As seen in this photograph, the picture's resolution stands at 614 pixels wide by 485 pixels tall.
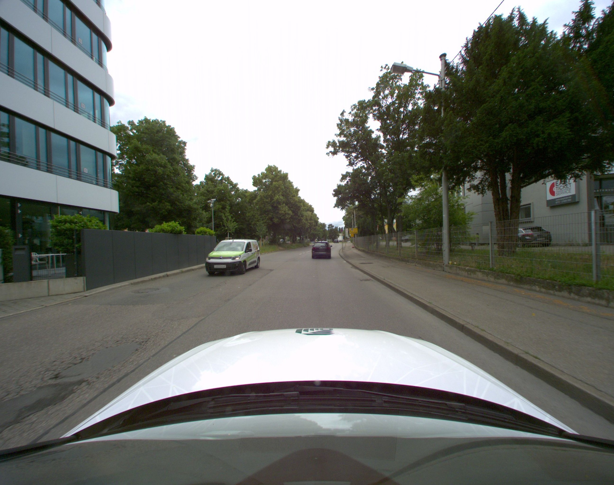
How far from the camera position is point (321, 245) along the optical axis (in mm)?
20702

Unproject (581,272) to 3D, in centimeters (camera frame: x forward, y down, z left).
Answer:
(477, 64, -562)

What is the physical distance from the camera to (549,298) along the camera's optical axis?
4804 millimetres

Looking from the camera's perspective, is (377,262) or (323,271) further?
(377,262)

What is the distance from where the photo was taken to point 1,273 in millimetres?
6266

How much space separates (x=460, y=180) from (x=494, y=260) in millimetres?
6039

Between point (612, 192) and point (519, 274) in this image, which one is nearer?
point (519, 274)

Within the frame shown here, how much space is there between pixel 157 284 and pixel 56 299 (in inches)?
102

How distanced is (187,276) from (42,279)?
14.3ft

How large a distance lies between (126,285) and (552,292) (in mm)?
12166

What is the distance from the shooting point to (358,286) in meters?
7.78

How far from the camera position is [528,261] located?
6575 millimetres

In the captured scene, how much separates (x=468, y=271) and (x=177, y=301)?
8.96 m

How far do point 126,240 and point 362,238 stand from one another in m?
24.7

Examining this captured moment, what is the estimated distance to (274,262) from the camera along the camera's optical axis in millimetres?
17528

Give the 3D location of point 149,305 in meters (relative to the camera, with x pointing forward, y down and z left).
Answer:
(5.86, 1.61, 4.12)

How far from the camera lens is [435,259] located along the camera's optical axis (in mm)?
10618

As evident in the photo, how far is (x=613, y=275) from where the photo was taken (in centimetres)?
444

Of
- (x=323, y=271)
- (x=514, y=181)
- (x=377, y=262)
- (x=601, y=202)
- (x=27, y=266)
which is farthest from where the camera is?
(x=601, y=202)

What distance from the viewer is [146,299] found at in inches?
254

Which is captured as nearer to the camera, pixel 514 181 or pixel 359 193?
pixel 514 181

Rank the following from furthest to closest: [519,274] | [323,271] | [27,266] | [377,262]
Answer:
[377,262], [323,271], [27,266], [519,274]

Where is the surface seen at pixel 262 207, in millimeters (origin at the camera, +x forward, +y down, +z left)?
(39345, -5651, 8434)
